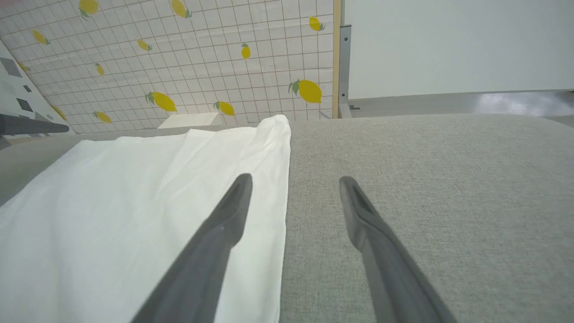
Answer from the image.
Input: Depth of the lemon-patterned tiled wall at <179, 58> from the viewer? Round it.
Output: The depth is 74 cm.
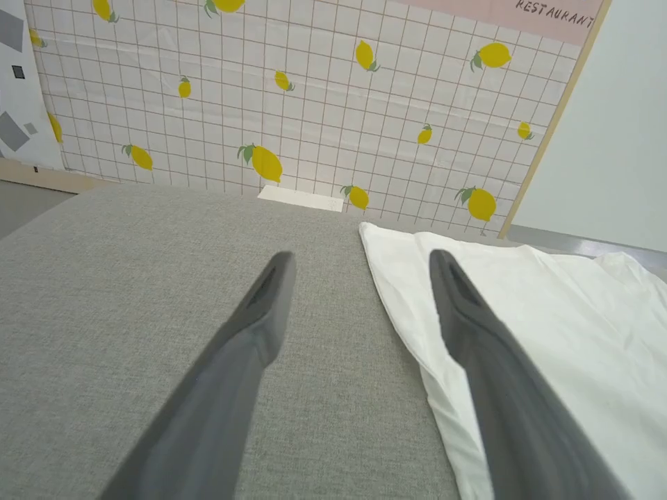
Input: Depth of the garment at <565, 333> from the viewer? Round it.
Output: The depth is 27 cm.
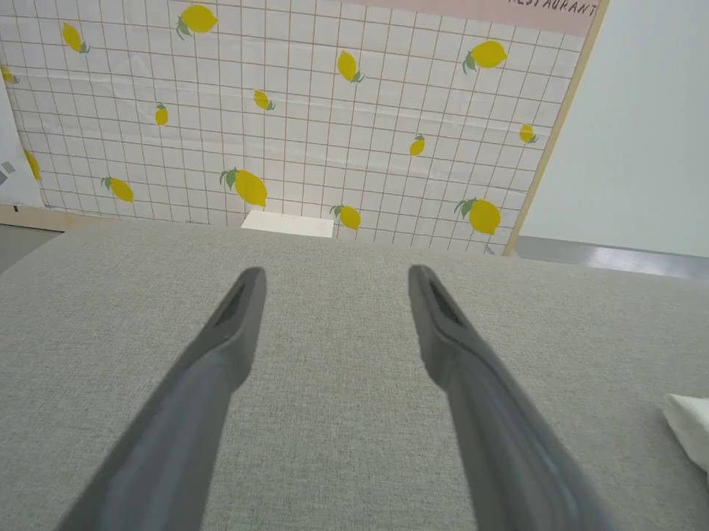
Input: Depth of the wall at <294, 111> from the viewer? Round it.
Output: The depth is 76 cm.
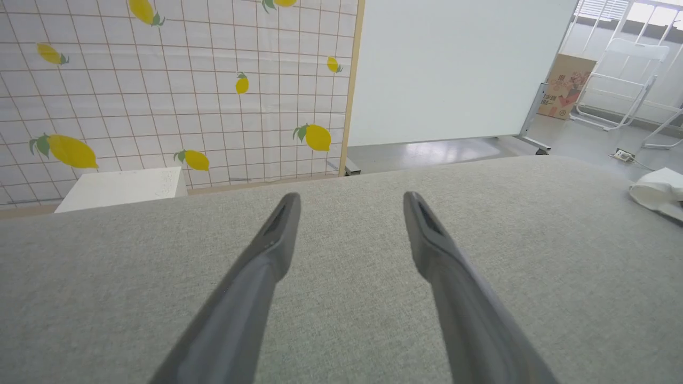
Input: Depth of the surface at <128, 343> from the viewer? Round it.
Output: The depth is 13 cm.
